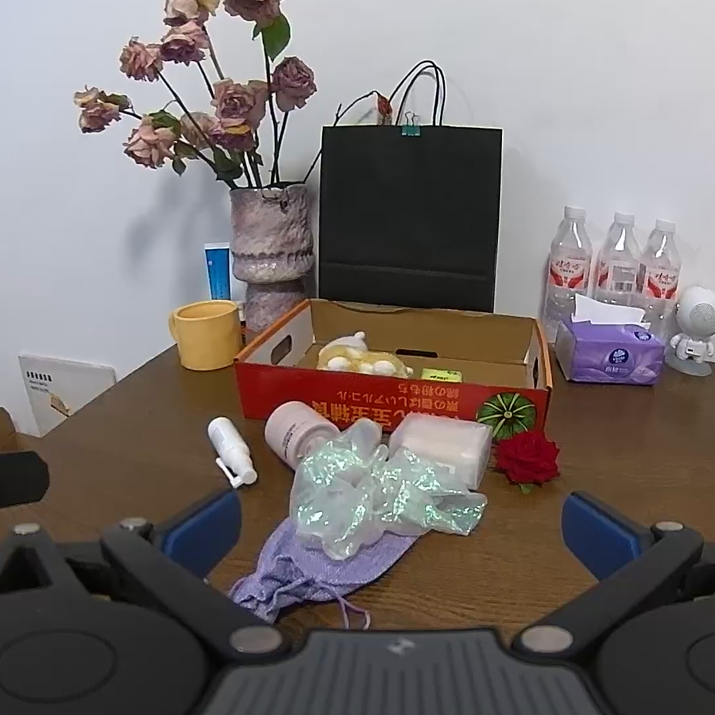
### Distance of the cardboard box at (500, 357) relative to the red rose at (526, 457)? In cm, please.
26.8 cm

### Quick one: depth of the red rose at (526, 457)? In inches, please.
17.1 in

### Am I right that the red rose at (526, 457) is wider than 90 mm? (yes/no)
no

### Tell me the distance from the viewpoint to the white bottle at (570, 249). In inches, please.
27.0 in

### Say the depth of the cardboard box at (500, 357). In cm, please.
68.3 cm

